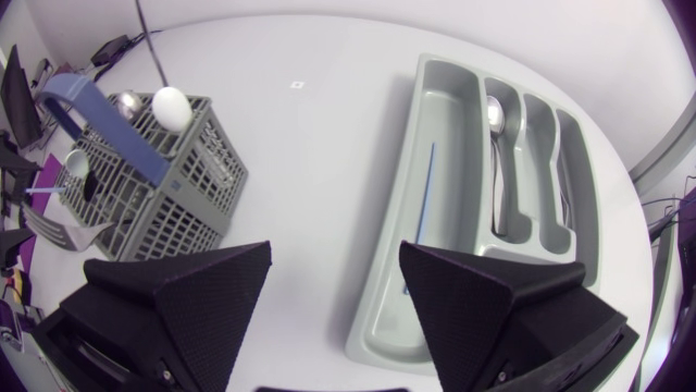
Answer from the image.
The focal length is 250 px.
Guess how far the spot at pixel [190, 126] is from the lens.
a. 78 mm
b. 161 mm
b
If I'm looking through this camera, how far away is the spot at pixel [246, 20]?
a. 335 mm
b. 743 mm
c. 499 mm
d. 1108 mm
c
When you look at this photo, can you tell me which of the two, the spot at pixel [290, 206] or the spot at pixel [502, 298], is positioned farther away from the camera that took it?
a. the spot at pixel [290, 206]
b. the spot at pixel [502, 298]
a
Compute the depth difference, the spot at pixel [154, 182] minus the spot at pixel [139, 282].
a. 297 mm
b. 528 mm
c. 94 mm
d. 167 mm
c
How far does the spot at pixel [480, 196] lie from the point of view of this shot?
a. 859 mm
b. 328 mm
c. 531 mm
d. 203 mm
d
